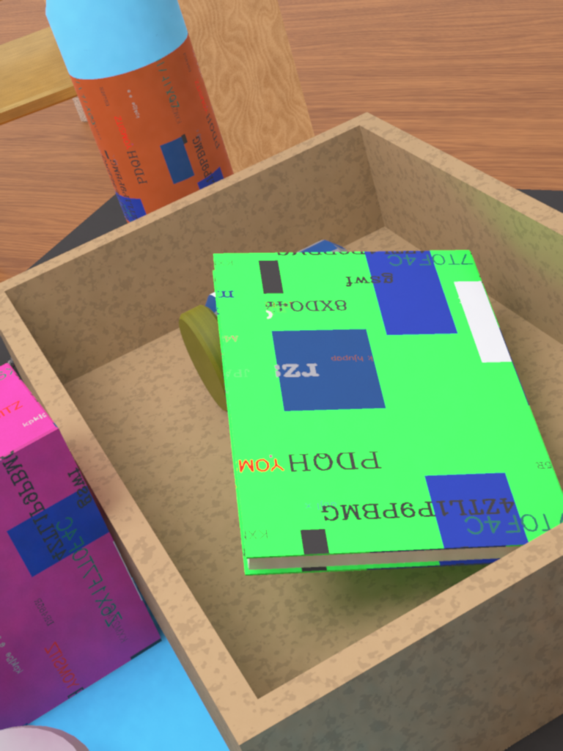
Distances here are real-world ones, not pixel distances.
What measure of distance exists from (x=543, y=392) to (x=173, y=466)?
0.192 metres

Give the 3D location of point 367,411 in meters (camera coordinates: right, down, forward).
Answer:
(0.038, 0.016, 0.513)

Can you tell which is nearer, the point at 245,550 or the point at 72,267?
the point at 245,550

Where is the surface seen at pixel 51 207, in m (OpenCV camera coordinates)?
(-0.572, -0.419, 2.909)

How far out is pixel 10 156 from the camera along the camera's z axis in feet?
10.723

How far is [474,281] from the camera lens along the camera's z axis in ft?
1.930

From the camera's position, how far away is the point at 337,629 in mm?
489

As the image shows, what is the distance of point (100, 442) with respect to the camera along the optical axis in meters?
0.645

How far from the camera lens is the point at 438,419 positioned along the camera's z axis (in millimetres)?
512

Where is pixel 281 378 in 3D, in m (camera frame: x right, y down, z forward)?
(0.000, 0.001, 0.526)

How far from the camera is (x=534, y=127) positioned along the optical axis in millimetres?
2551

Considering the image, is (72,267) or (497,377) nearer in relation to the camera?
(497,377)

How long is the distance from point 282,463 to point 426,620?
121 mm

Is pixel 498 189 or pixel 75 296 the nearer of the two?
pixel 498 189

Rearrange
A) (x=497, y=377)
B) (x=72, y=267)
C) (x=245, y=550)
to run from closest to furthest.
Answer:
(x=245, y=550)
(x=497, y=377)
(x=72, y=267)

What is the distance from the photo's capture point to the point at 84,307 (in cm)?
68.7

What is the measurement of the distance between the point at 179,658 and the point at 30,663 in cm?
6.1

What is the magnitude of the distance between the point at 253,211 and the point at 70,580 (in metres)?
0.302

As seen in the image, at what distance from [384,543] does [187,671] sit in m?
0.097

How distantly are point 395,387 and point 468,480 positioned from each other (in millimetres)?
61

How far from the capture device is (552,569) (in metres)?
0.392

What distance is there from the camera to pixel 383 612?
49.0 centimetres

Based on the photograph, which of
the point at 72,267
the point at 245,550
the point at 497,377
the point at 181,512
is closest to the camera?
the point at 245,550
